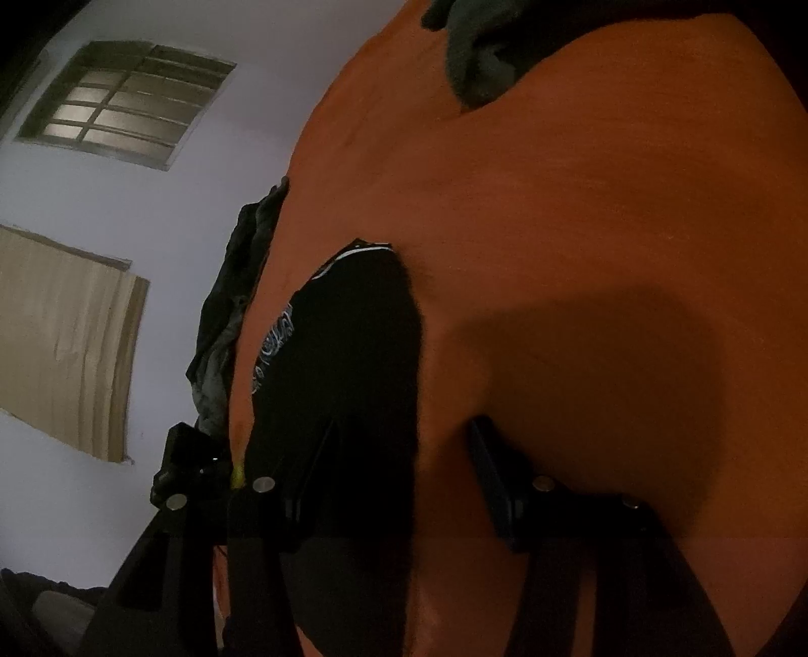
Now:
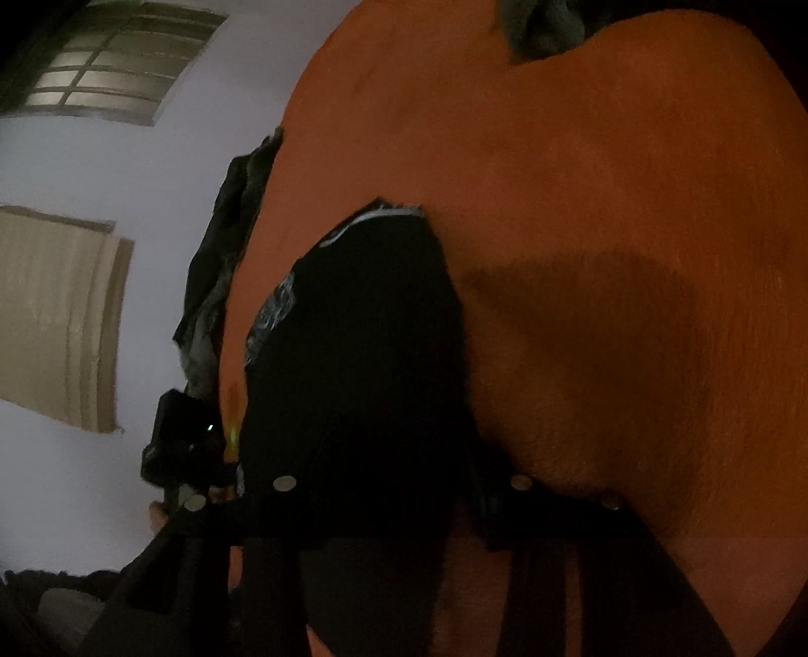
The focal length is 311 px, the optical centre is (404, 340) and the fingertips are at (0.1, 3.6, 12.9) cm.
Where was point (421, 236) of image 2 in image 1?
[392, 270]
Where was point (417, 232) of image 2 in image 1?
[389, 266]
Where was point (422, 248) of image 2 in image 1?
[394, 280]
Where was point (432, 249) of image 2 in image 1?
[402, 280]
